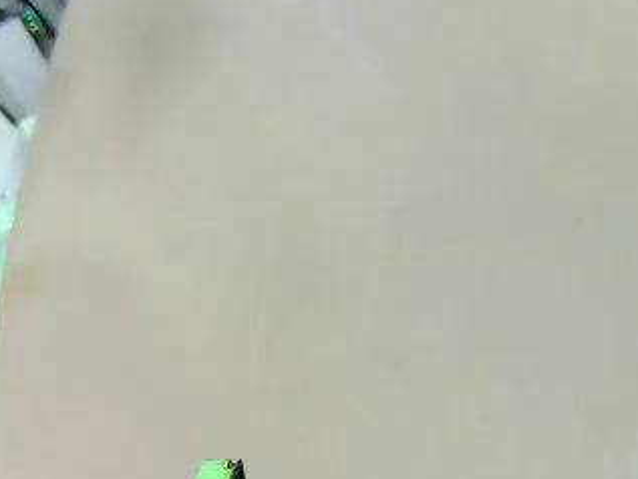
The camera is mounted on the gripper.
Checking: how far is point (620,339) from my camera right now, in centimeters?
32.7 centimeters.
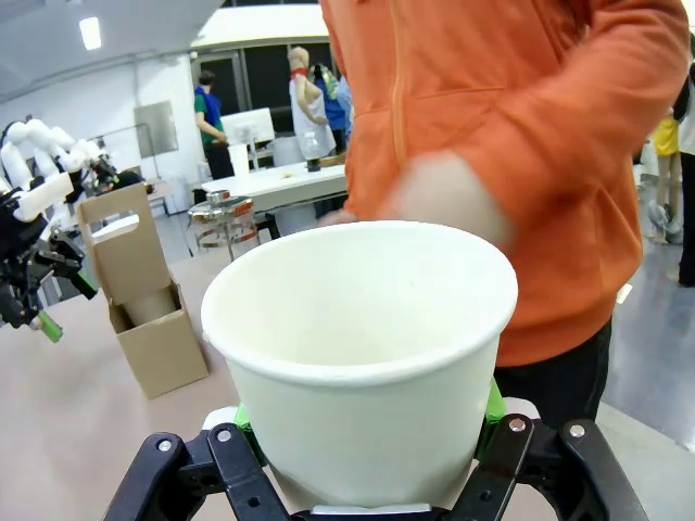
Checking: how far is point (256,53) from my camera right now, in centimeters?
538.9 centimeters.
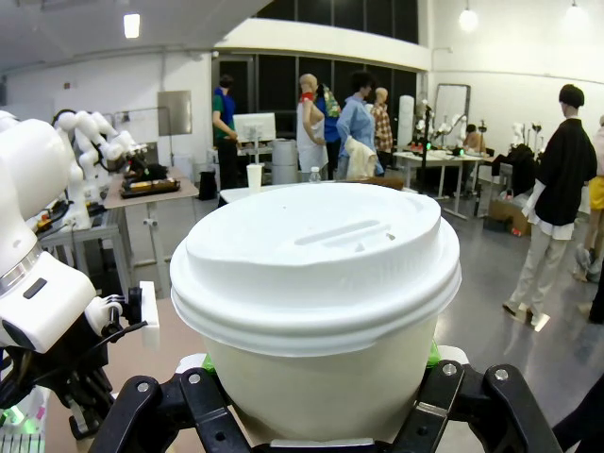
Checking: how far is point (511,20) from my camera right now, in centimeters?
445.6 centimeters.
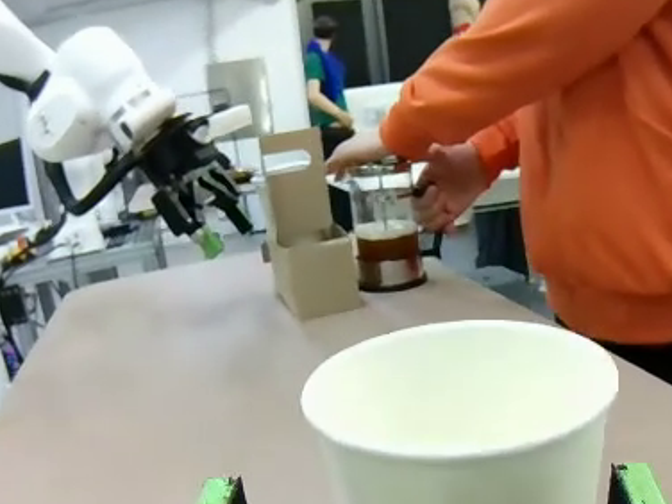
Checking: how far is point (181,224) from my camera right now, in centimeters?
75.8 centimeters.
